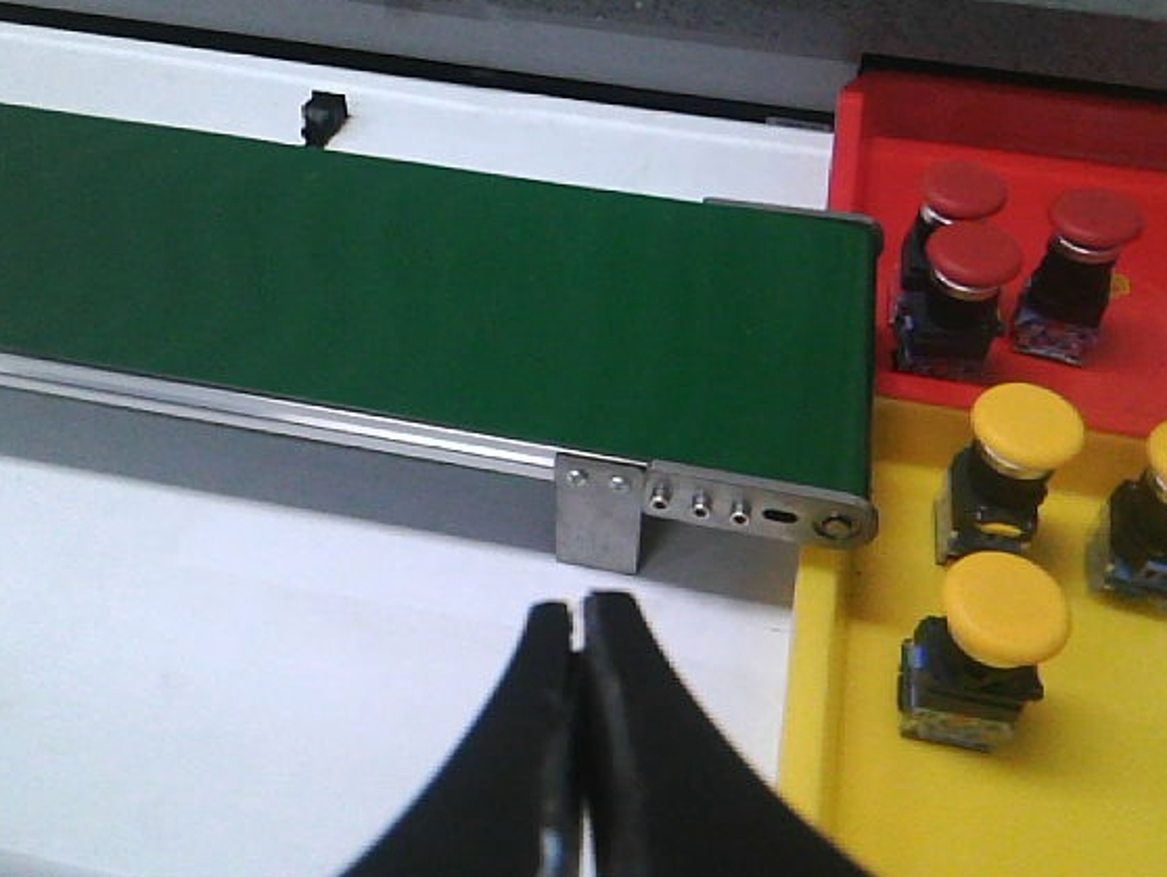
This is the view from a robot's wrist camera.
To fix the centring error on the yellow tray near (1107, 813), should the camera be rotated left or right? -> Right
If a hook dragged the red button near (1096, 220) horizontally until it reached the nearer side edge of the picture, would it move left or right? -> Right
